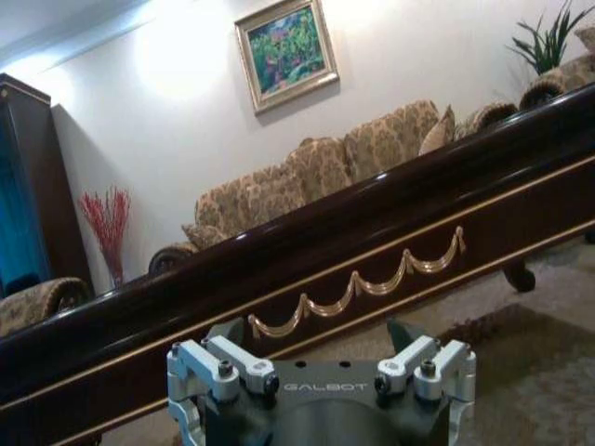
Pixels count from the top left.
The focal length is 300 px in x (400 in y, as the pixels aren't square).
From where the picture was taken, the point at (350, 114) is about 267 cm away.
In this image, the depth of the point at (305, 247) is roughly 62 cm.
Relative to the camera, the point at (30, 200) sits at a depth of 241 cm.
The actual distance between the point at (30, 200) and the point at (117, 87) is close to 100 cm.
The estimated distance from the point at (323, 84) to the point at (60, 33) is 243 cm.
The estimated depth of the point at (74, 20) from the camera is 272 cm.
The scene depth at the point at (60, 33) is 275 cm.
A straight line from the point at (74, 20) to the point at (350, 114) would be 257 cm long.
